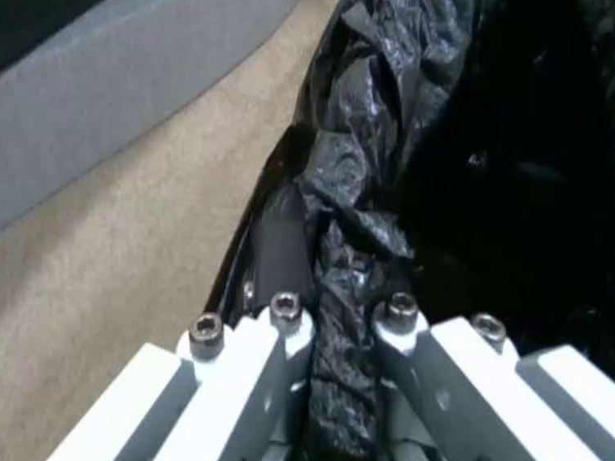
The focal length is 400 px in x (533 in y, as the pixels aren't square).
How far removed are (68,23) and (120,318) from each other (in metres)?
0.28

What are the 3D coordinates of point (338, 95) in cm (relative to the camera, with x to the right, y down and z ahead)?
(1.1, -3.7, 14.3)

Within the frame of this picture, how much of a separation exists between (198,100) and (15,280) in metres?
0.36

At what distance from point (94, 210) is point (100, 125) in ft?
0.31

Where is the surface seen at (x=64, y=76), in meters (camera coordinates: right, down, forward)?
(-0.304, -0.145, 0.471)

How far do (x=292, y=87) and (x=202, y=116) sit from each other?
0.626 ft

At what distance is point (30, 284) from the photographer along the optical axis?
1.600 feet

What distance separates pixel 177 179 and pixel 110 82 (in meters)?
0.14

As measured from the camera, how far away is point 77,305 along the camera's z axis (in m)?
0.49

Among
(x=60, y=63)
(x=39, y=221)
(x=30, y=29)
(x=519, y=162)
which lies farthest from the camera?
(x=39, y=221)

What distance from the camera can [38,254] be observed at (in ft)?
1.67

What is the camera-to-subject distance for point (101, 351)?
1.550 ft

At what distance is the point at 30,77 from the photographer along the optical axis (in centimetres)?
43.4

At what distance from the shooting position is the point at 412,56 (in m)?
0.15

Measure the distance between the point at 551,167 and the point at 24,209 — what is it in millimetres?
604

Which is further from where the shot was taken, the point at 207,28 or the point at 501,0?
the point at 207,28

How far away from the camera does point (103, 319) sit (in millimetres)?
491

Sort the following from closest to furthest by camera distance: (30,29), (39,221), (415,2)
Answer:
(415,2)
(30,29)
(39,221)

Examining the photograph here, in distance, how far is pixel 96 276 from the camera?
1.688 feet

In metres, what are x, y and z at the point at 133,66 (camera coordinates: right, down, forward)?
(-0.252, -0.179, 0.554)

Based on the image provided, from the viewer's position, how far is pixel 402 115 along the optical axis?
0.15 metres

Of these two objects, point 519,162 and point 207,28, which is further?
point 207,28

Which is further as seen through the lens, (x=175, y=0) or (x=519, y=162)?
(x=175, y=0)
